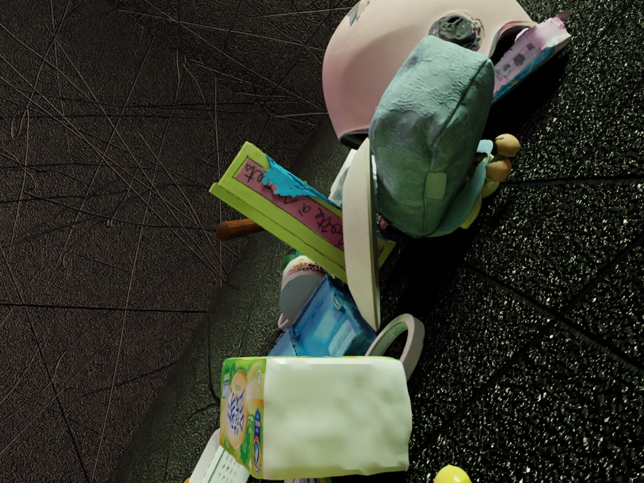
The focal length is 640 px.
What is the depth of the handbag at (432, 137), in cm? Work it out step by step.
Opposite edges: (452, 42), (408, 235)
Physical size: about 17.3 cm
Size in pixels = sqrt((452 - 408)^2 + (235 - 42)^2) = 198 px
Depth = focal length * physical size / size in pixels = 640 * 17.3 / 198 = 55.9 cm
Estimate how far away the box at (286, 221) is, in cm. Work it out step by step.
Opposite edges: (213, 184), (346, 281)
Physical size: about 20.4 cm
Size in pixels = sqrt((346 - 213)^2 + (281 - 184)^2) = 165 px
Depth = focal length * physical size / size in pixels = 640 * 20.4 / 165 = 79.1 cm
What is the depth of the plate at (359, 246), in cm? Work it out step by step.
Opposite edges: (363, 142), (376, 330)
Physical size: about 18.5 cm
Size in pixels = sqrt((376 - 363)^2 + (330 - 142)^2) = 188 px
Depth = focal length * physical size / size in pixels = 640 * 18.5 / 188 = 63.0 cm
